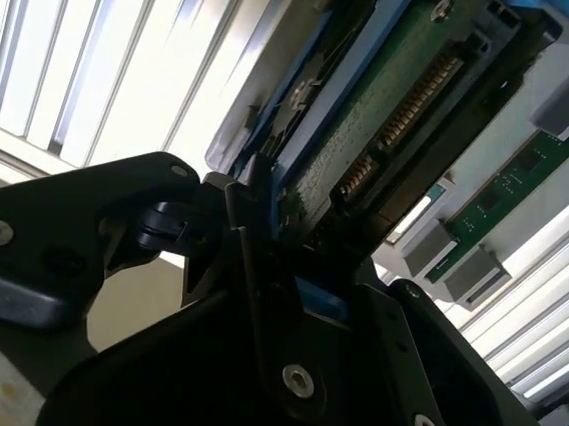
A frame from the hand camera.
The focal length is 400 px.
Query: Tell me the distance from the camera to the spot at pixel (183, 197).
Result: 109 millimeters
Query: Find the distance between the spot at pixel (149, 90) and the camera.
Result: 232 millimeters
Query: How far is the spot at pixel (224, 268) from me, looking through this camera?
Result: 96 millimeters
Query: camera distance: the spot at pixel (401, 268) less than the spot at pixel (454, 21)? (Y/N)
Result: N
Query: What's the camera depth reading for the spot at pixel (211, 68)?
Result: 223 millimeters
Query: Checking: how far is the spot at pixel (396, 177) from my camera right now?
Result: 97 millimeters
